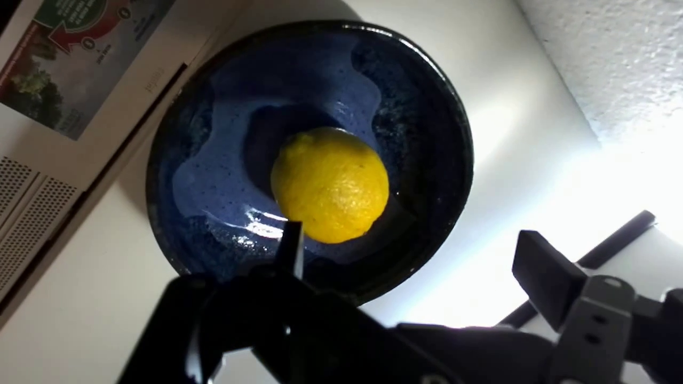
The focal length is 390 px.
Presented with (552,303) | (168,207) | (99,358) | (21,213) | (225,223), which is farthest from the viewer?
(21,213)

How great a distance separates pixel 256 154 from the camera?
25.1cm

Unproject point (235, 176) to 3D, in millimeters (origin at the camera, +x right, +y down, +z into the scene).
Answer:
(-69, -11, 252)

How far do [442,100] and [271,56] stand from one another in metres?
0.095

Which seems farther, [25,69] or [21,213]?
[21,213]

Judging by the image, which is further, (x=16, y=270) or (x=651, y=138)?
(x=16, y=270)

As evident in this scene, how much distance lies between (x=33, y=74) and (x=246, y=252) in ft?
0.857

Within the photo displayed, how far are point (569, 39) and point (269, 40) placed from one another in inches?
7.79

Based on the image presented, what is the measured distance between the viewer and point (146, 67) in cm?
36.4

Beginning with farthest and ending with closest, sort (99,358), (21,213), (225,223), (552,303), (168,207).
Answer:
(21,213)
(99,358)
(225,223)
(168,207)
(552,303)

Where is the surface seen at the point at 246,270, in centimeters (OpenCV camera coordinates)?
(-6.5, 5.1, 26.4)

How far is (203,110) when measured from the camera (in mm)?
214

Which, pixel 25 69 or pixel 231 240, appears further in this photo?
pixel 25 69

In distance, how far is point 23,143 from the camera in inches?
14.63

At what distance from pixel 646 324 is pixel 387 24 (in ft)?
0.653

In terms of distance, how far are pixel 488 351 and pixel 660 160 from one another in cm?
28.2

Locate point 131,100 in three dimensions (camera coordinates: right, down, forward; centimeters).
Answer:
(-20.2, -9.0, 37.6)

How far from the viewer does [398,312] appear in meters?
0.388

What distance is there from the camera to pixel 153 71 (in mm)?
368

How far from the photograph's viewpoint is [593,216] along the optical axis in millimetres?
379

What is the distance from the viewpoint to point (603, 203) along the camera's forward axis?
0.372 metres

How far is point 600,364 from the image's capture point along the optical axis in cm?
7.6

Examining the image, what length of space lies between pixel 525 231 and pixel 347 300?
90mm
